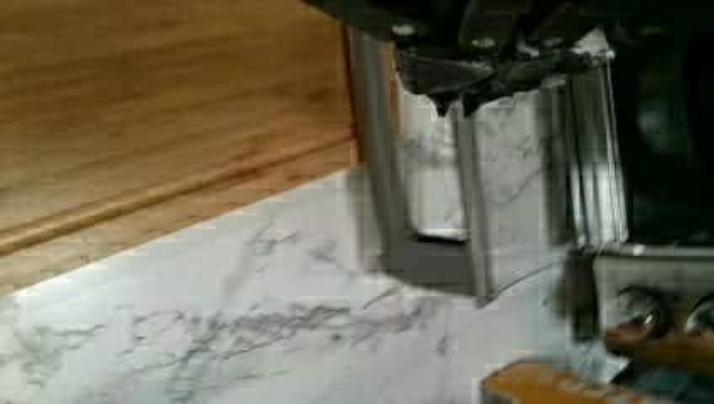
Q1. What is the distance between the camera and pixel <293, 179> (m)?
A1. The camera is 0.28 m from pixel <293, 179>.

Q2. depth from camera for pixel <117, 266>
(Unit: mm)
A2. Around 243 mm.

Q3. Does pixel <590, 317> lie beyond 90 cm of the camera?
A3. No.

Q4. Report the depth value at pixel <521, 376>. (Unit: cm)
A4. About 36 cm from the camera.

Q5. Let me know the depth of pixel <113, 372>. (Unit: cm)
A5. 24 cm or so.

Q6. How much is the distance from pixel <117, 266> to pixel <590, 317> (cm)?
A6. Roughly 34 cm.

